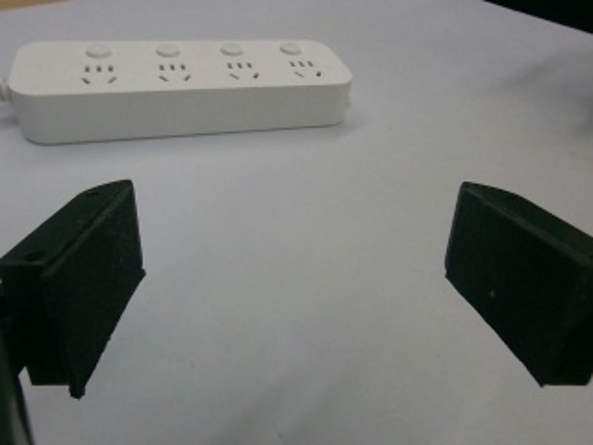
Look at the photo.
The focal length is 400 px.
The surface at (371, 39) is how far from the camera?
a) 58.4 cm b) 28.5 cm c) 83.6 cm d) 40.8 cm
d

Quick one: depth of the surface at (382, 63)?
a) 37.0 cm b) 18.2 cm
a

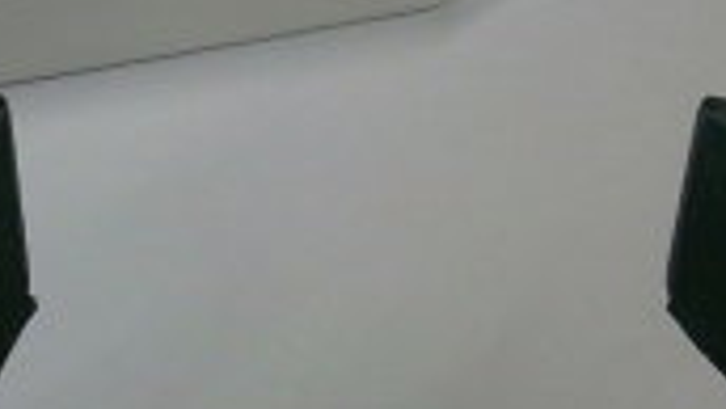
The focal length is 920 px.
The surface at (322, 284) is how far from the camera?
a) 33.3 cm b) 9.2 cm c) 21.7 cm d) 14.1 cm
c

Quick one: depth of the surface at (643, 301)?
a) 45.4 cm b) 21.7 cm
b

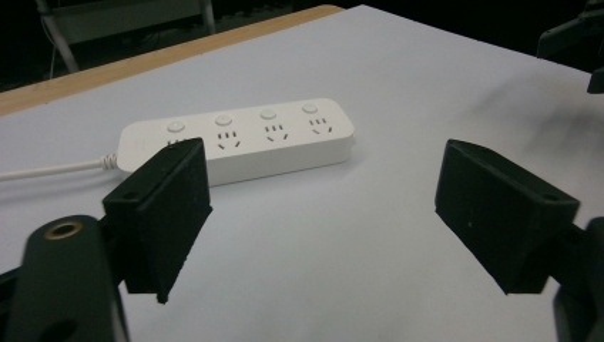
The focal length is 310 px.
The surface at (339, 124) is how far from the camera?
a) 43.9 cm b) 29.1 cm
b

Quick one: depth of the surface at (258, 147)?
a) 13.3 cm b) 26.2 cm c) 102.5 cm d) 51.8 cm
b

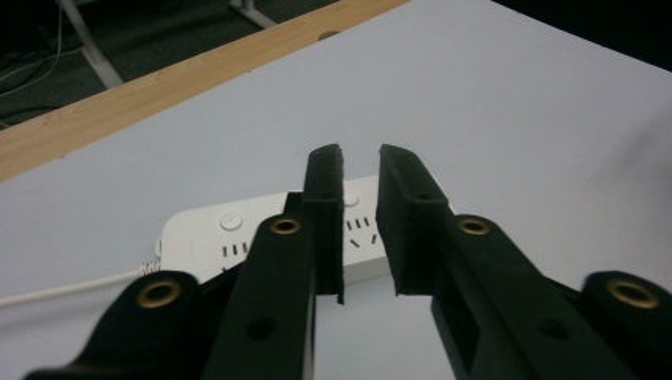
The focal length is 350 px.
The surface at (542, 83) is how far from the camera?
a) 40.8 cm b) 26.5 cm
a

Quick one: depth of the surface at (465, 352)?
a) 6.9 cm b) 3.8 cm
a

